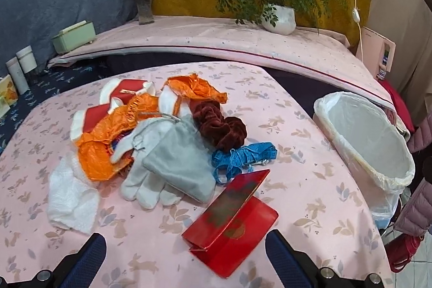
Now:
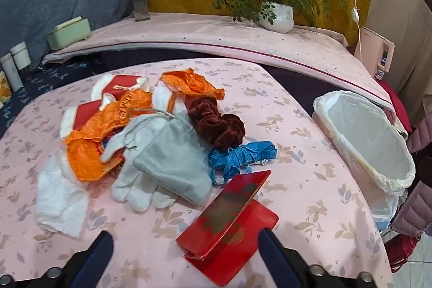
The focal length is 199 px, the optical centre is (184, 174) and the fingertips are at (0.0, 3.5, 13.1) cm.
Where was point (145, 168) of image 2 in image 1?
[153, 168]
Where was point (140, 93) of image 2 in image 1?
[146, 97]
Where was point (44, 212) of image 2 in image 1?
[56, 210]
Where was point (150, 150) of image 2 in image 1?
[157, 152]
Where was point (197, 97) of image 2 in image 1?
[201, 101]
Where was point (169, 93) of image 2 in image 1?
[174, 98]
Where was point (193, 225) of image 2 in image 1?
[198, 221]
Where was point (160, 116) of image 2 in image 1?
[167, 119]
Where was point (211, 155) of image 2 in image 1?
[215, 156]
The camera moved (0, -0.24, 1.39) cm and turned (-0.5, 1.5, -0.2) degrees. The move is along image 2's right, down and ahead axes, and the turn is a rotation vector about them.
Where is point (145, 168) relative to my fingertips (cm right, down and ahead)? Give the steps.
In image 1: (153, 168)
Lens distortion: small
Corrected for the turn = (153, 168) rotated by (0.5, -1.5, 0.2) degrees = (148, 166)
Shift in x = 148 - 145 = 3 px, too small to triangulate
Depth by eye ~ 17.5 cm
Right of the camera = (x - centre x) * depth / focal length = (145 - 184) * 17.5 / 199 = -3.4 cm
Down from the camera = (y - centre y) * depth / focal length = (168 - 174) * 17.5 / 199 = -0.5 cm
From the fingertips = (right, down, depth) - fingertips = (-3.4, -0.5, 17.5) - (0.0, 3.5, 13.1) = (-3.4, -4.0, 4.4) cm
Between the fingers? no
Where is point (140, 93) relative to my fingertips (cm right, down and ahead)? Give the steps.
In image 1: (146, 97)
Lens distortion: small
Corrected for the turn = (146, 97) rotated by (0.5, -1.5, 0.2) degrees = (141, 94)
Shift in x = 141 - 140 = 1 px, too small to triangulate
Depth by eye ~ 24.0 cm
Right of the camera ~ -5.8 cm
Down from the camera ~ -10.7 cm
From the fingertips = (right, down, depth) - fingertips = (-5.8, -10.7, 24.0) - (0.0, 3.5, 13.1) = (-5.8, -14.2, 10.9) cm
Between the fingers? no
